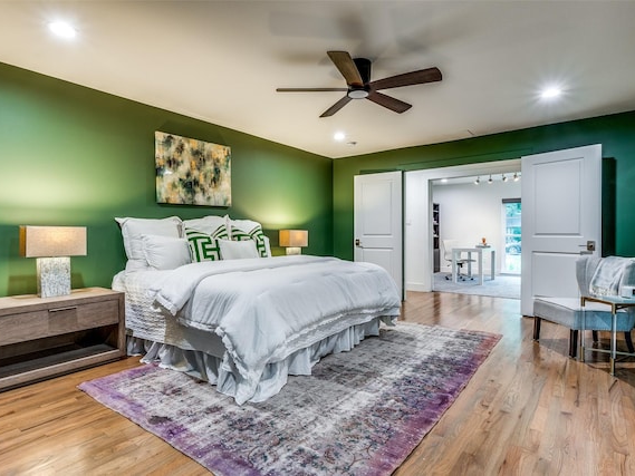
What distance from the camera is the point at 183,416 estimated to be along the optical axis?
6.76 feet

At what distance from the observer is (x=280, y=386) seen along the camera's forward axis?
240cm

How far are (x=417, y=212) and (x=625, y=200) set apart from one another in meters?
3.16

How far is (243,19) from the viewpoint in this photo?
2.30m

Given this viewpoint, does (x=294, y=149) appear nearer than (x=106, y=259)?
No

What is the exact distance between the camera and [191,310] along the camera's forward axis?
2.53 m

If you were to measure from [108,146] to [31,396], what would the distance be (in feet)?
7.41

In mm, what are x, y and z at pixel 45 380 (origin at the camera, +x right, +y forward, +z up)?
(-1970, 2570, -1032)

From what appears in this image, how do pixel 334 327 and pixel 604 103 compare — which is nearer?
pixel 334 327

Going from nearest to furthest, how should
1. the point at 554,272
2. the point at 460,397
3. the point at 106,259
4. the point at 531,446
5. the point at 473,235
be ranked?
the point at 531,446, the point at 460,397, the point at 106,259, the point at 554,272, the point at 473,235

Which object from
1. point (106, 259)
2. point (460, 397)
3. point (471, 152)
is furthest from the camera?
point (471, 152)

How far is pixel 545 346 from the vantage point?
11.3 feet

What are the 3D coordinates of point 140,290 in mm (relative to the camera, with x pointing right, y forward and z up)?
(-1501, 3028, -443)

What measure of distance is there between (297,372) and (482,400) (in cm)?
123

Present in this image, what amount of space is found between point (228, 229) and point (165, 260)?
1061 mm

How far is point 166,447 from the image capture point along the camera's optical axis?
5.80ft

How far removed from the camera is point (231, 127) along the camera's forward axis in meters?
4.69

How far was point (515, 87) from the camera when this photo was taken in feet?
11.4

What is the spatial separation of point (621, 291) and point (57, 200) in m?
4.79

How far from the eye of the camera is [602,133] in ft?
14.3

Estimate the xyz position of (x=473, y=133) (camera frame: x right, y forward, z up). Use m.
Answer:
(2.12, 5.02, 1.43)

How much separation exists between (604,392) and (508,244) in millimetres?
7397

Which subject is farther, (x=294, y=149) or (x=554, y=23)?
(x=294, y=149)
